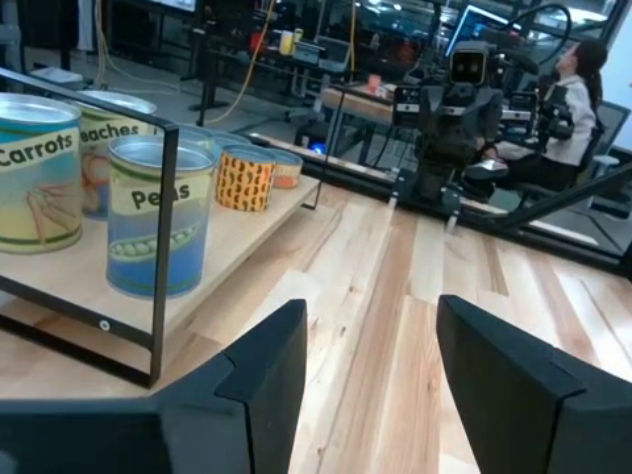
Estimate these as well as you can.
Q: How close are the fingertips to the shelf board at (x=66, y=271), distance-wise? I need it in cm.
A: It's 28.1 cm.
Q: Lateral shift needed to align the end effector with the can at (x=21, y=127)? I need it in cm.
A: I'd say 21.2 cm left.
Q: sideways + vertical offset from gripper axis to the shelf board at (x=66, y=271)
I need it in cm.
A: It's 20.2 cm left and 6.9 cm down.
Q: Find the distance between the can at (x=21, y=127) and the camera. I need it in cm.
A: Close to 27.4 cm.
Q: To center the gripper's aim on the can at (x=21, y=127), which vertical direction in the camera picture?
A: In the picture, up.
